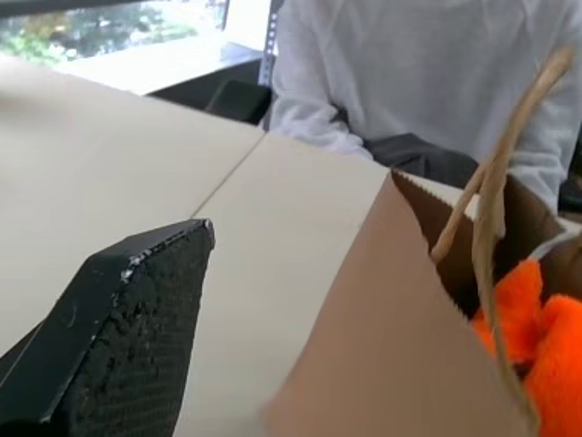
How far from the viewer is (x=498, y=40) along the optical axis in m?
0.81

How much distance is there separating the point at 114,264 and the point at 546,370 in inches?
5.98

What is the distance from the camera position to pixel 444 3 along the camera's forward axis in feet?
2.64

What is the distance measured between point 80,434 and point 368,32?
2.805 ft

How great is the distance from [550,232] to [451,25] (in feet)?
2.16

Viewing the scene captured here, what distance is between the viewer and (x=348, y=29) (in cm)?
86.8

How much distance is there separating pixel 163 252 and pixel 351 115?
0.87m

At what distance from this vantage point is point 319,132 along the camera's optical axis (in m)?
0.92

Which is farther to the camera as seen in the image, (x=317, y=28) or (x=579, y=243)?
(x=317, y=28)

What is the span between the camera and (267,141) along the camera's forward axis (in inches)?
26.85

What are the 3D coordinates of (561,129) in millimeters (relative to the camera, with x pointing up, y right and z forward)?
(139, 417, 894)

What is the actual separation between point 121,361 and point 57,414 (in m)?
0.01

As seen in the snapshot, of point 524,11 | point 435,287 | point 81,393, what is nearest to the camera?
point 81,393

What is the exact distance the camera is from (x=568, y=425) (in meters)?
0.17

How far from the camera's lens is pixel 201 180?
0.56 metres

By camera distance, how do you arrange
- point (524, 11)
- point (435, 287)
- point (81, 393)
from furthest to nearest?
point (524, 11) > point (435, 287) > point (81, 393)

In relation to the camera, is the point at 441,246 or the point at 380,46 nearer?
the point at 441,246

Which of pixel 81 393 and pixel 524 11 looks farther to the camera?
pixel 524 11

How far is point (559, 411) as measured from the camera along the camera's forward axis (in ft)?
0.57

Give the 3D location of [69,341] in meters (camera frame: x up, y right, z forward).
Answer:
(-0.013, -0.023, 0.067)

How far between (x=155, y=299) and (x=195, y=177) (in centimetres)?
48.4

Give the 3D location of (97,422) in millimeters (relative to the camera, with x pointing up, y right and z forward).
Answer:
(-21, -20, 66)

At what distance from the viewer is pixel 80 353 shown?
6.5 centimetres
